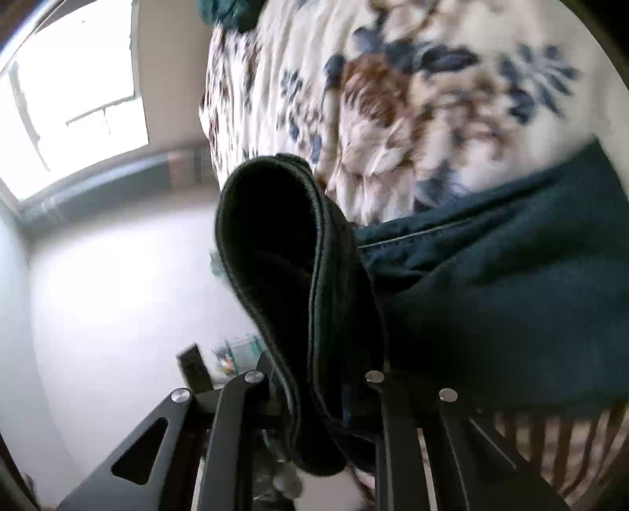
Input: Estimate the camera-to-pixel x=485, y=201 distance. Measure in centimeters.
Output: 10.7 cm
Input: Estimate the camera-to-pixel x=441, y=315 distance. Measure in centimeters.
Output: 13.8 cm
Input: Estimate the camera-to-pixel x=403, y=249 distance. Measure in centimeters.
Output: 16.3 cm
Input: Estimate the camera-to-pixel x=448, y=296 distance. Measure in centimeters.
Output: 13.4 cm
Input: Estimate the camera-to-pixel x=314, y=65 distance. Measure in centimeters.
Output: 19.3 cm
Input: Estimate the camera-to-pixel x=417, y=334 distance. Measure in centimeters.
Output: 15.2 cm
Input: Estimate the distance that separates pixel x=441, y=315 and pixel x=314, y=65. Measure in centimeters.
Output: 26.6 cm
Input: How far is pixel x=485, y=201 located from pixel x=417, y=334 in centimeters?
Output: 9.8 cm
